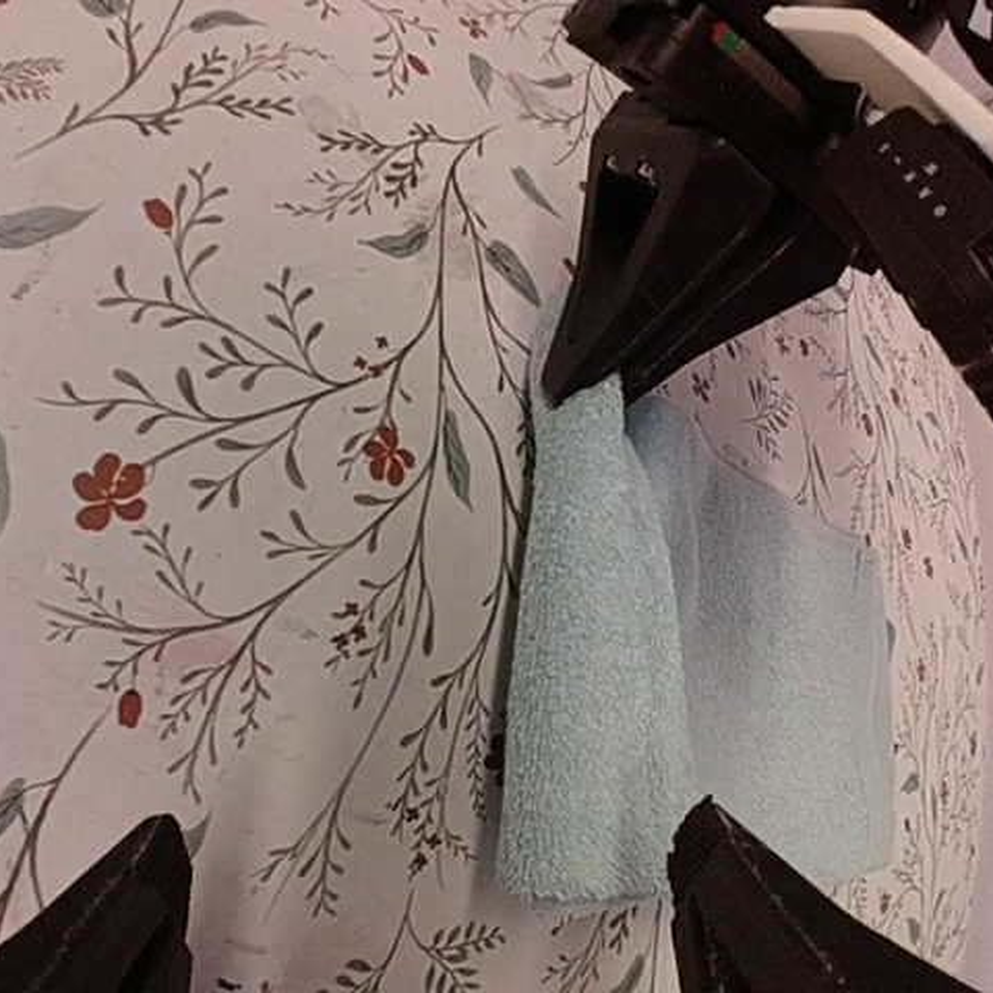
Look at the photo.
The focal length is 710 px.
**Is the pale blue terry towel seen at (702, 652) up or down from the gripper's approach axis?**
down

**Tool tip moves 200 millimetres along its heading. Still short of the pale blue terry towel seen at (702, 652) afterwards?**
no

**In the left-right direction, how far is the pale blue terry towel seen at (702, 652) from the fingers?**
right by 3.8 inches

